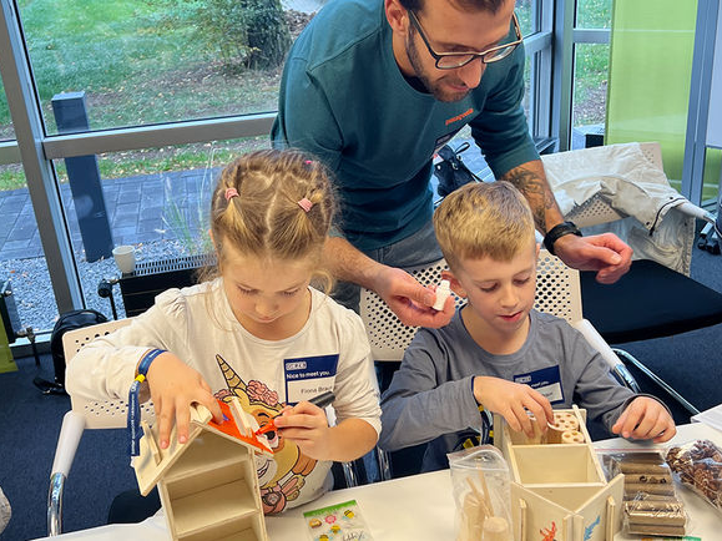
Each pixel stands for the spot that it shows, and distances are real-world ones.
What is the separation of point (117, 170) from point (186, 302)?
2328mm

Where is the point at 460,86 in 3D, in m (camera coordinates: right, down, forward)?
(0.20, -0.37, 1.51)

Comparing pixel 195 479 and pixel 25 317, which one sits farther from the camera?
pixel 25 317

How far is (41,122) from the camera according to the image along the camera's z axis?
10.9 feet

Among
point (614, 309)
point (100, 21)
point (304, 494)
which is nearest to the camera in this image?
point (304, 494)

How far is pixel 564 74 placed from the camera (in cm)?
454

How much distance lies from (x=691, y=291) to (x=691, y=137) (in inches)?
80.8

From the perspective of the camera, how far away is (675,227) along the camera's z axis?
279 cm

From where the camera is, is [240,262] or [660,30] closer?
[240,262]

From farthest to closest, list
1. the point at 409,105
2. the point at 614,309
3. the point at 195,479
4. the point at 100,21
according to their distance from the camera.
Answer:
the point at 100,21, the point at 614,309, the point at 409,105, the point at 195,479

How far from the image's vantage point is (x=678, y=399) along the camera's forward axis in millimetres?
2833

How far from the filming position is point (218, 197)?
1.31m

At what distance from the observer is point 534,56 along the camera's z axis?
14.9 ft

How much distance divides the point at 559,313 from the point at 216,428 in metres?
1.18

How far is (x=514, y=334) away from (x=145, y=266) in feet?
7.07

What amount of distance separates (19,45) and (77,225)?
0.85 m

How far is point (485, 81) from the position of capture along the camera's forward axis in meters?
1.76

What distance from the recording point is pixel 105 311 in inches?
145

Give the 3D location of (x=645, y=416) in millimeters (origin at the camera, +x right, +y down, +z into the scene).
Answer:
(514, 265, 1343)

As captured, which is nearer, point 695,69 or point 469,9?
point 469,9

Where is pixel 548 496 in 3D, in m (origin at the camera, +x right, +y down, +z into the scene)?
(0.27, 0.33, 1.07)

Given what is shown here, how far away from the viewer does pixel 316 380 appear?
139 centimetres

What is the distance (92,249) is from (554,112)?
287 centimetres
